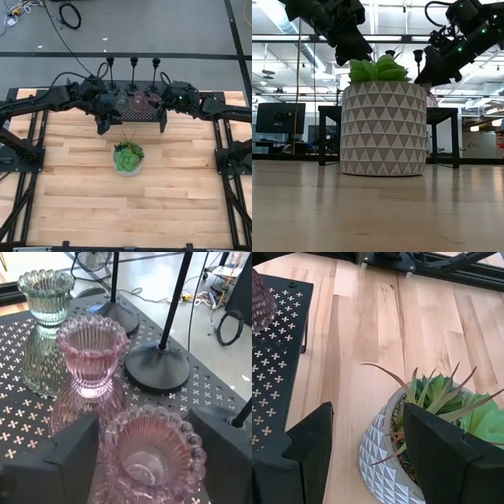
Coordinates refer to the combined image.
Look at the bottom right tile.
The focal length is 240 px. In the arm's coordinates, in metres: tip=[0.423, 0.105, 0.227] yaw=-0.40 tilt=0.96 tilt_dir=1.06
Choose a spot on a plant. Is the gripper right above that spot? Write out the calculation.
Plant: pixel (456, 416)
Where the gripper would land: (330, 493)
Gap right in the image ≈ 0.092 m
Gap up in the image ≈ 0.037 m
Image right, in the arm's axes = (cos(yaw), sin(yaw)) = (cos(-0.40), sin(-0.40)) = (0.921, -0.389)
Image up, in the arm's axes = (-sin(yaw), cos(yaw)) = (0.389, 0.921)
Move = gap right × image right + gap up × image up = 0.092 × (0.921, -0.389) + 0.037 × (0.389, 0.921) = (0.099, -0.002) m
Goal = tip + move = (0.423, 0.105) + (0.099, -0.002) = (0.522, 0.103) m
Length of the move = √(0.099² + (-0.002)²) = 0.099 m
Lined up (within 0.02 m)? 0.099 ≥ 0.02, so no
